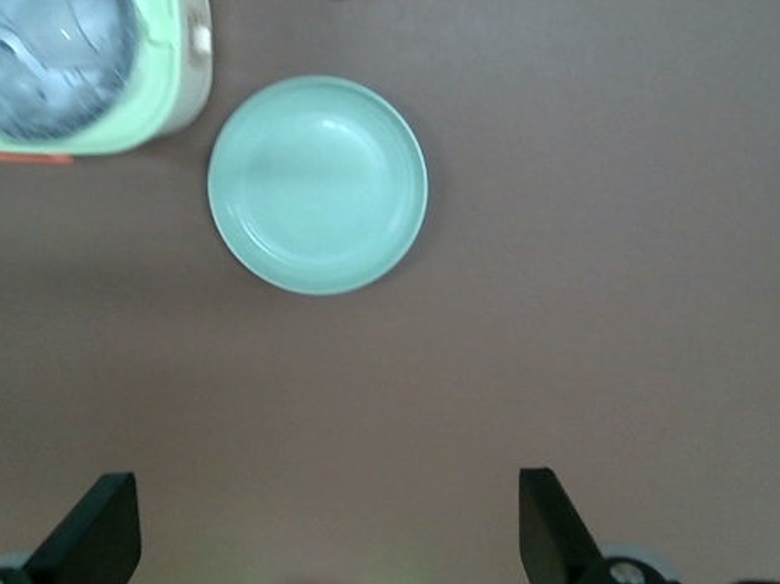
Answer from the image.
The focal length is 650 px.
How far must I push the gripper forward so the fingertips line up with the cream-white coral-banded rice cooker located at column 34, row 25?
Options: 43.0 centimeters | 25.6 centimeters | 15.2 centimeters
25.6 centimeters
Before grasping, in my camera's picture, do I need to go up or down to point straight at the cream-white coral-banded rice cooker located at column 34, row 25?
Options: down | up
up
Where does the cream-white coral-banded rice cooker located at column 34, row 25 sit laterally compared with the fingertips?
Options: right by 20.0 centimeters | left by 20.0 centimeters
left by 20.0 centimeters
